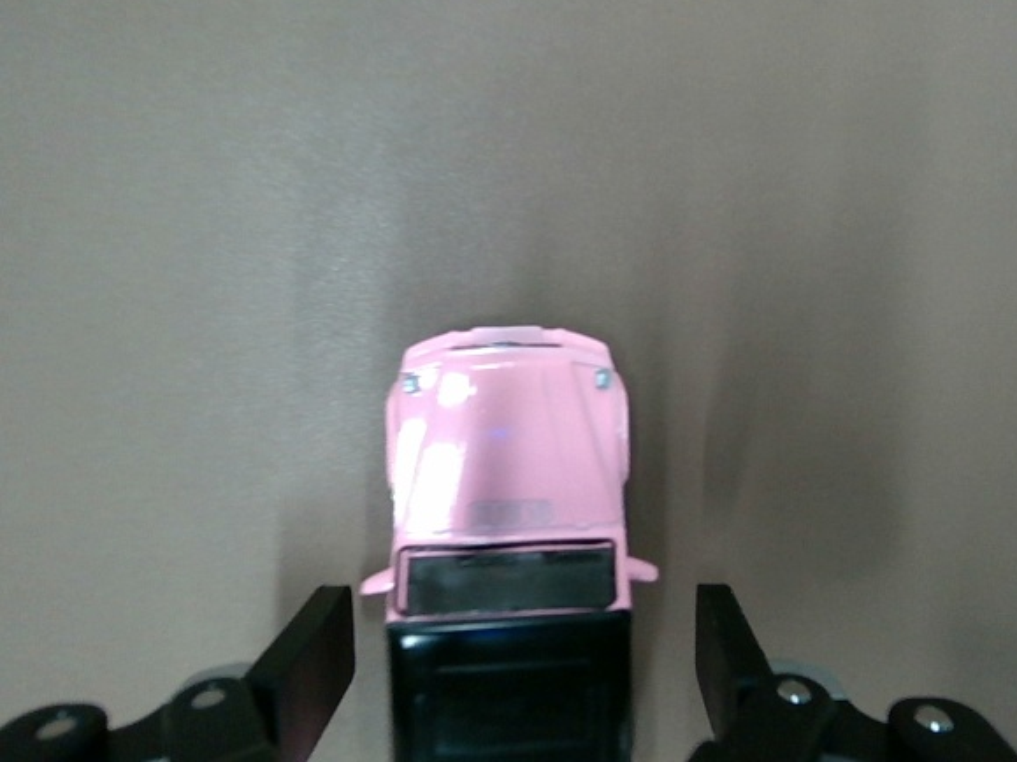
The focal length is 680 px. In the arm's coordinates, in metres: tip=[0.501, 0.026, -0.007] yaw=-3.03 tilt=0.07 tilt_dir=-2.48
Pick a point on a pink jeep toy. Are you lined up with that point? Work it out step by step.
Pink jeep toy: pixel (504, 582)
Spot straight below the gripper: (524, 605)
Gap right in the picture ~ -0.003 m
Gap up in the picture ~ 0.020 m
Picture right, in the arm's axes = (cos(yaw), sin(yaw)) = (cos(-3.03), sin(-3.03)) = (-0.994, -0.111)
Picture up, in the arm's axes = (-sin(yaw), cos(yaw)) = (0.111, -0.994)
Move = gap right * picture right + gap up * picture up = -0.003 * (-0.994, -0.111) + 0.020 * (0.111, -0.994) = (0.005, -0.020) m
Target = tip + move = (0.501, 0.026) + (0.005, -0.020) = (0.506, 0.006) m
Length of the move = sqrt(0.005**2 + (-0.020)**2) = 0.021 m
Lined up (within 0.02 m)? 0.021 >= 0.02, so no
